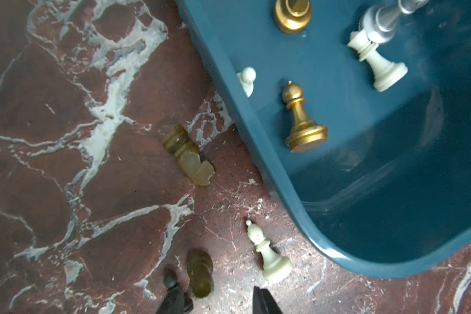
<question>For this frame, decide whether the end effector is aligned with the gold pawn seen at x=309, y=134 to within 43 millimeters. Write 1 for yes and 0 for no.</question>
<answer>0</answer>
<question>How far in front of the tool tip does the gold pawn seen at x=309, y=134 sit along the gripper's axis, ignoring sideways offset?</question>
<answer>6.8 centimeters.</answer>
